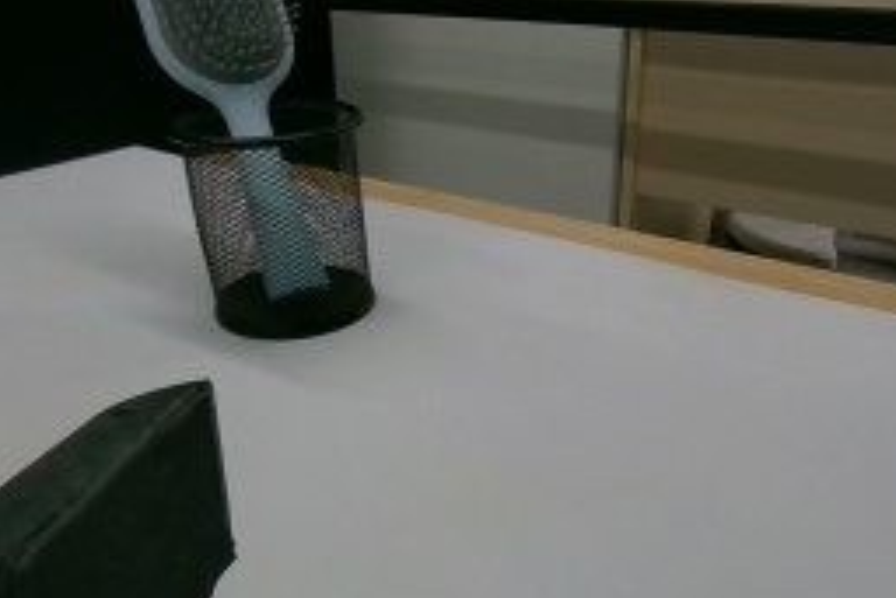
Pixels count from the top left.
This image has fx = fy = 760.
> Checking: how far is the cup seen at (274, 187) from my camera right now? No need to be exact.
34cm
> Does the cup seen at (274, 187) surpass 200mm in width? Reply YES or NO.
NO
